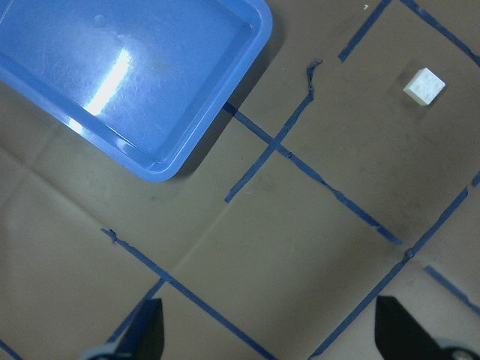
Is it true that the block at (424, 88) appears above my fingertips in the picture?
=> yes
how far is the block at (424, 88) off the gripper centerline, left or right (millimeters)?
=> 210 right
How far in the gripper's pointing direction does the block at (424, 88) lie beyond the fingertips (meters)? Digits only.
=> 0.276
